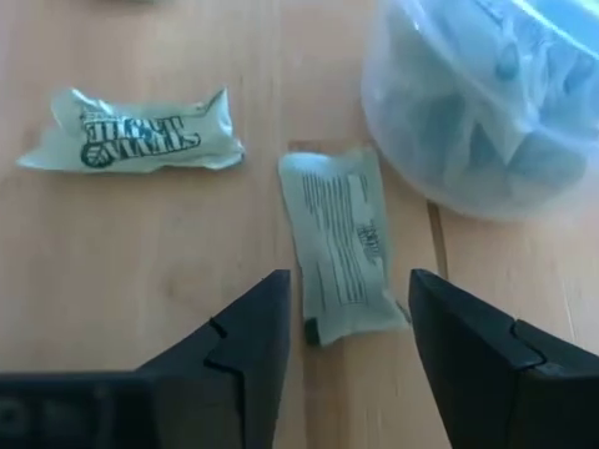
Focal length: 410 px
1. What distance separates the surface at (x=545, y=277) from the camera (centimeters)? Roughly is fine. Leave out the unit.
12
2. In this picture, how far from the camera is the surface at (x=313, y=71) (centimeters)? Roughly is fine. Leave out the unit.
14
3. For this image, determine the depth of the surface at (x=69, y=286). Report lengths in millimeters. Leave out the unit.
110
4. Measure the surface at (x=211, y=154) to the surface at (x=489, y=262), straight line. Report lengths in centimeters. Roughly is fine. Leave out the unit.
9
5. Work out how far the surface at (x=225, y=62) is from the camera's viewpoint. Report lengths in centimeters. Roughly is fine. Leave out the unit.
14
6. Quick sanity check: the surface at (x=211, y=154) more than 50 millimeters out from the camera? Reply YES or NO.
YES
